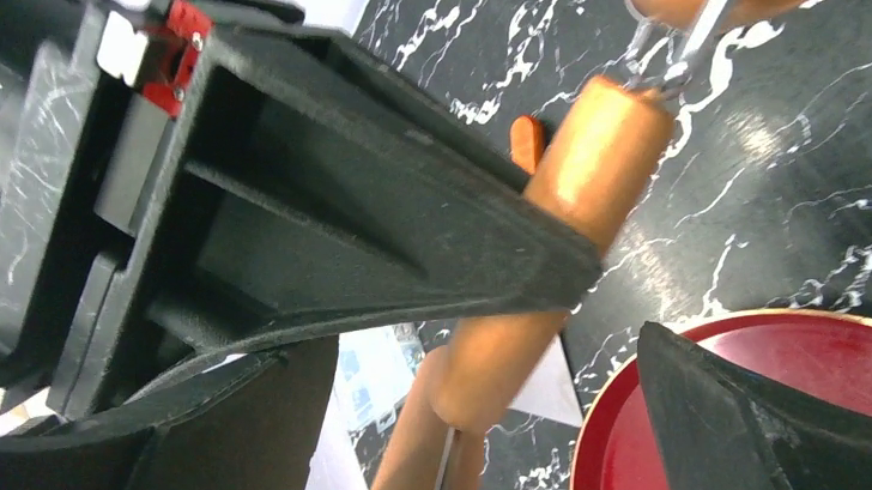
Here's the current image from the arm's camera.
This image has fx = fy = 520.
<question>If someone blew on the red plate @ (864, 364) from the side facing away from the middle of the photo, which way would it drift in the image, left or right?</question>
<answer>Left.</answer>
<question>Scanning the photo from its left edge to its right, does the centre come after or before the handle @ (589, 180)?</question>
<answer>Before.</answer>
